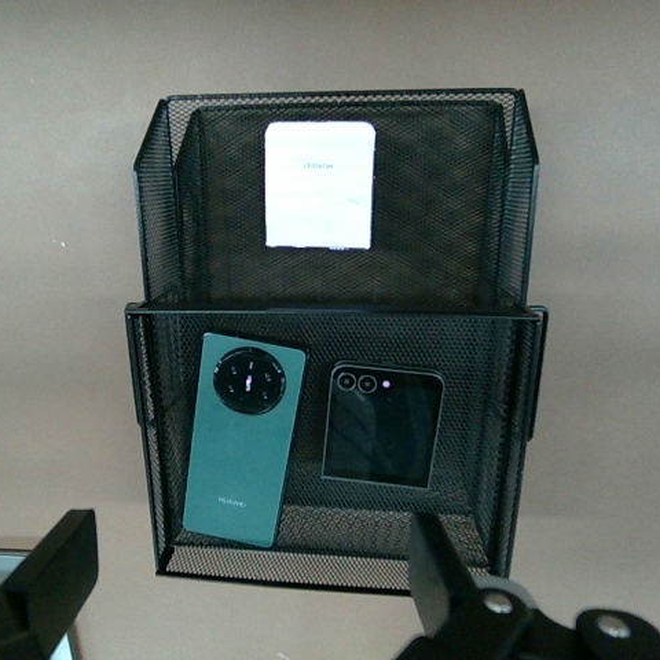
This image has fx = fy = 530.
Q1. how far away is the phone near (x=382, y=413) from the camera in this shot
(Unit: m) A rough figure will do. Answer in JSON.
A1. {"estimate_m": 0.34}

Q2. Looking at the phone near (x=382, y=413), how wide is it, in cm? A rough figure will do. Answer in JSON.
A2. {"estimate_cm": 7}

